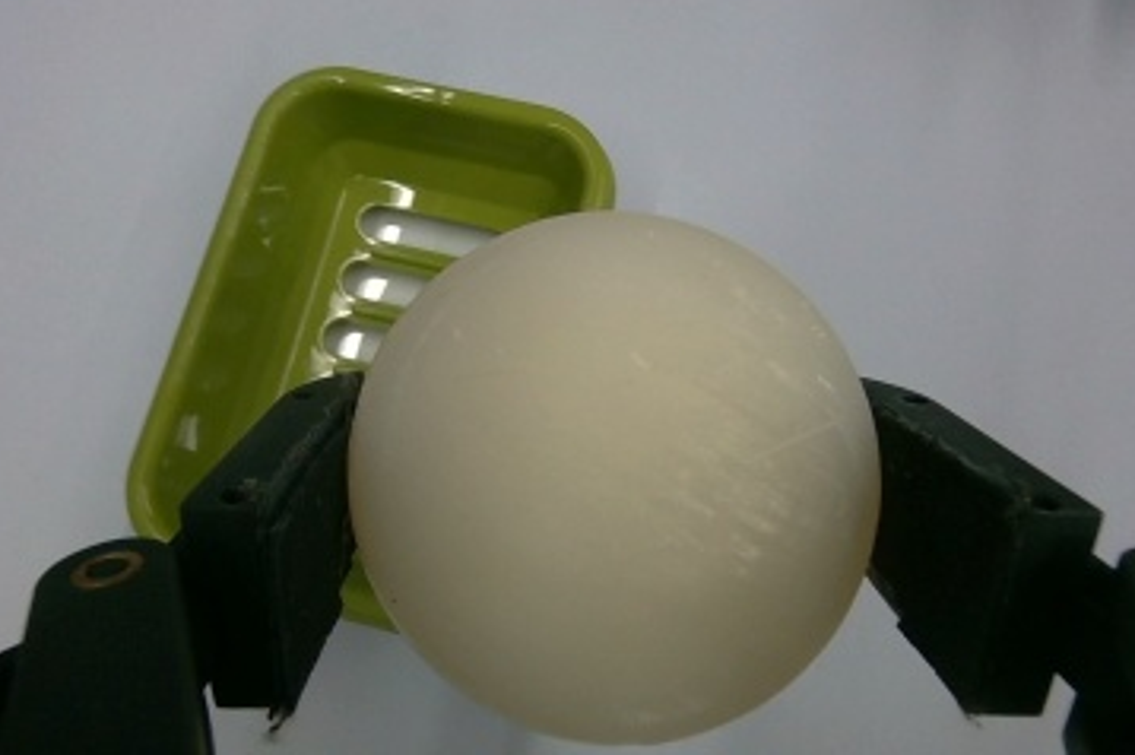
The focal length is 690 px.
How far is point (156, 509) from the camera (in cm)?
15.4
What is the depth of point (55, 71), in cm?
21.7
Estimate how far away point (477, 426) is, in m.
0.076
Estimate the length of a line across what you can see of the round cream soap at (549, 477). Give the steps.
Real span ≈ 6.2 cm
Opposite edges: (350, 477), (876, 477)
Span in the image = 876 − 350 = 526 px
